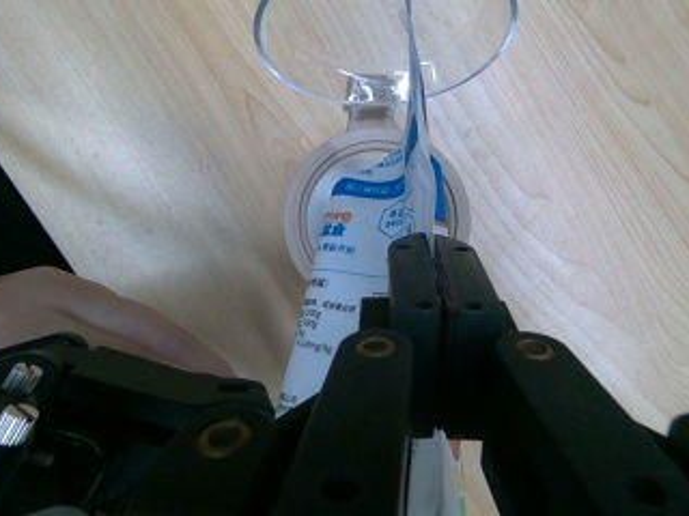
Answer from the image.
Depth to the spot at (87, 125), please. Use a full sentence.
=> The range from the camera to the spot at (87, 125) is 28.2 cm.
Depth to the beige round container @ (304, 198), please. Use a full sentence.
=> The range from the camera to the beige round container @ (304, 198) is 19.4 cm.
Depth to the spot at (431, 330), please. Use a full sentence.
=> The range from the camera to the spot at (431, 330) is 8.2 cm.
